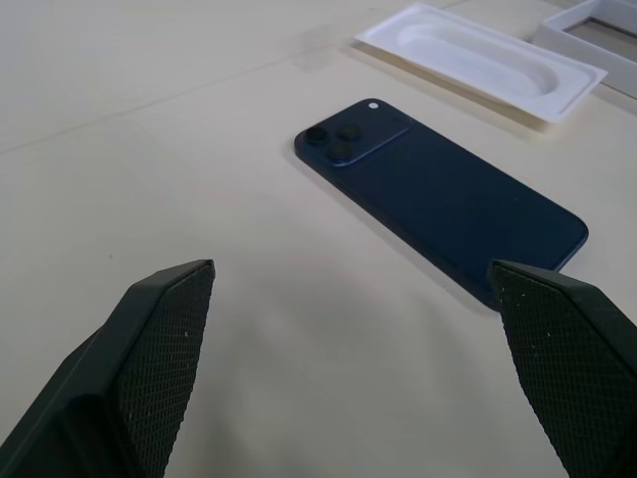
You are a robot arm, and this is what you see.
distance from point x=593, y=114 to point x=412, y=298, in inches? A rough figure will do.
roughly 8 in
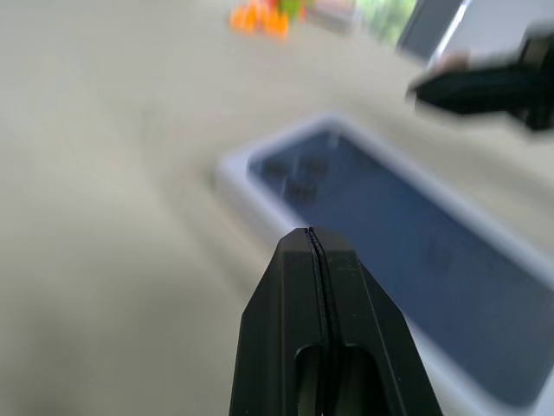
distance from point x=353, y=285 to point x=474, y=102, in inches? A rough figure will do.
roughly 8 in
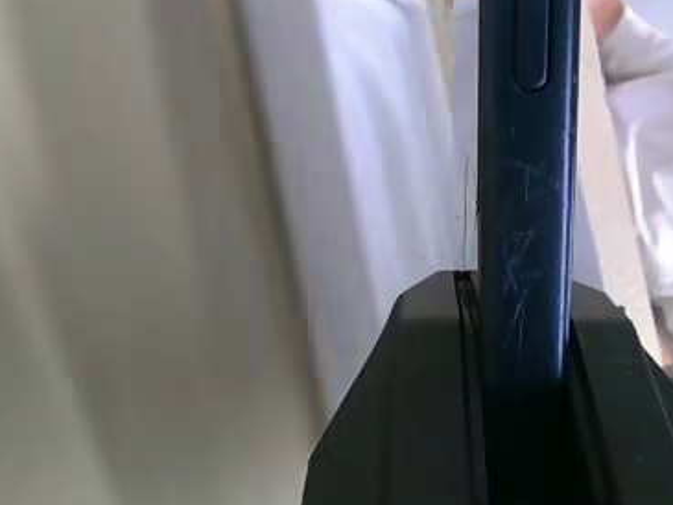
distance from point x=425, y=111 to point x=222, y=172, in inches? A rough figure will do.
roughly 5 in
